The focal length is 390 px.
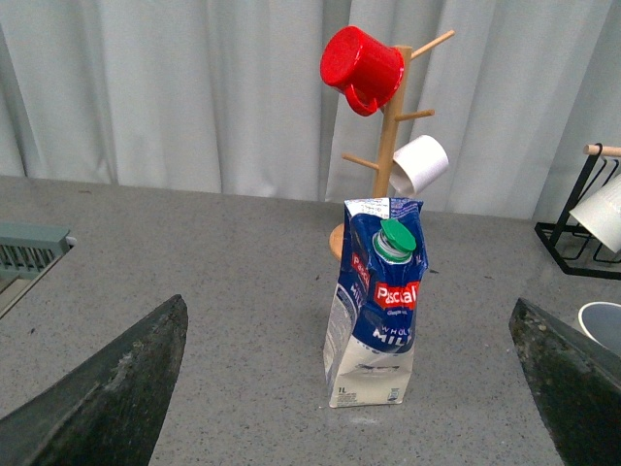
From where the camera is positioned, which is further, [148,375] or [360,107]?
[360,107]

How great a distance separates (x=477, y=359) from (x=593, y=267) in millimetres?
312

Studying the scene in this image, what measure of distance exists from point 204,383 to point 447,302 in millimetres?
325

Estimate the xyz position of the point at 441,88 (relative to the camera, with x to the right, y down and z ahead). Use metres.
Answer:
(0.204, -0.232, 0.596)

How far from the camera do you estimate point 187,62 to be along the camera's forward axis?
0.612 m

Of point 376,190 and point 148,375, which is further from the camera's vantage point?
point 376,190

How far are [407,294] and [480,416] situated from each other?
0.631ft

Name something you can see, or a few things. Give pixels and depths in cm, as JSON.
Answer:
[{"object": "cup", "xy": [604, 326], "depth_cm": 37.8}, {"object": "red mug", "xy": [362, 69], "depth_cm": 40.8}, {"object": "milk", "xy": [374, 301], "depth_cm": 29.3}]

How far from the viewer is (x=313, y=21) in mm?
568

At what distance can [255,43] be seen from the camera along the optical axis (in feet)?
1.953

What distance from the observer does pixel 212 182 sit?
2.390 feet

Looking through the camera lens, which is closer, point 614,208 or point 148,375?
point 148,375

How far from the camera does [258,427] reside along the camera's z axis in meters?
0.360

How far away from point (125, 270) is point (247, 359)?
237mm

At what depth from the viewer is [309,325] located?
47.0cm

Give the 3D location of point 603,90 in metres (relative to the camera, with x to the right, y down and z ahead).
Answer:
(0.462, -0.234, 0.605)

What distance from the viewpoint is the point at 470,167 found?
2.230ft

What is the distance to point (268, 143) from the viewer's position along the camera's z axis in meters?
0.681
